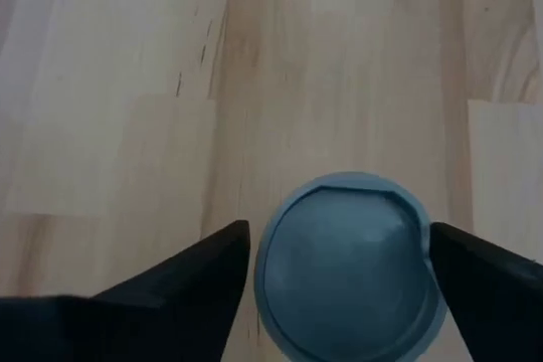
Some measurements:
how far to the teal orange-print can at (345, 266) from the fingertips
9 millimetres

